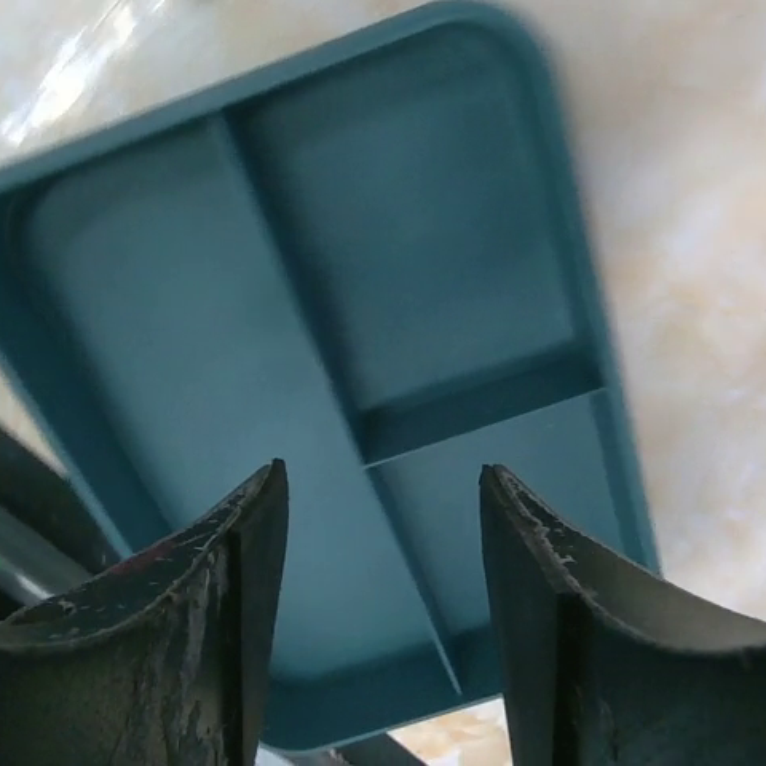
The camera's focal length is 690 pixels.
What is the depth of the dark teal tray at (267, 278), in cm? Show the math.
Physical span ≈ 15.5 cm
Opposite edges: (83, 494), (597, 297)
Apparent span = √((597 − 83)² + (494 − 297)²) = 550 px
Depth = focal length × physical span / apparent span = 690 × 15.5 / 550 = 19.4 cm
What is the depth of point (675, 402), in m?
0.233
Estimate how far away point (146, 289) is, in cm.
19.8
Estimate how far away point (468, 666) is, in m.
0.257
